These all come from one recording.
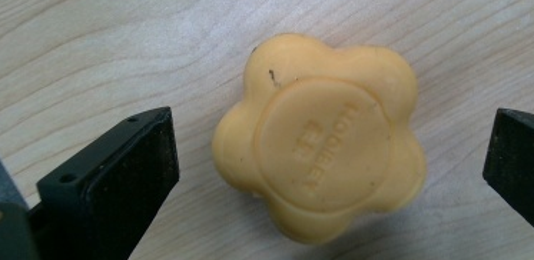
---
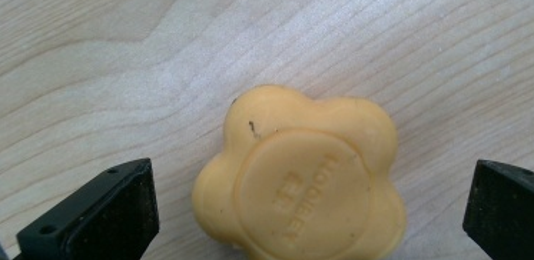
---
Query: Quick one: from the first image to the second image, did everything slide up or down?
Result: down
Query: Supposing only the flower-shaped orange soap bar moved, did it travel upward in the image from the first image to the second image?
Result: no
